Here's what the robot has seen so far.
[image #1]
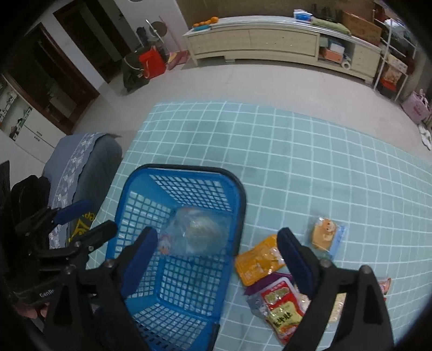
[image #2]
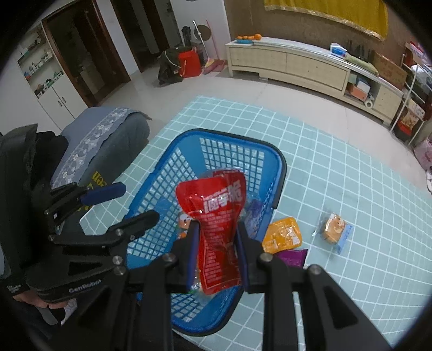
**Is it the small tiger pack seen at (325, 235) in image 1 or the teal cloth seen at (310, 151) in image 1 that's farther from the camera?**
The teal cloth.

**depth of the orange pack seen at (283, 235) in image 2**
0.262 metres.

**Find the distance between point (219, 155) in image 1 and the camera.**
0.345 metres.

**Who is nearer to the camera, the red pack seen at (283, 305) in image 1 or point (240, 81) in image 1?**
The red pack seen at (283, 305) in image 1.

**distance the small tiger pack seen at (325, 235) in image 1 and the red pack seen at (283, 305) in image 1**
0.129 metres.

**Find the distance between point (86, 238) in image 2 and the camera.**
0.086 metres.

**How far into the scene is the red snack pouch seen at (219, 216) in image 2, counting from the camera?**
0.118 metres.

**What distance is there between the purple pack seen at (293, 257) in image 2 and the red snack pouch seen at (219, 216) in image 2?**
0.203 metres.

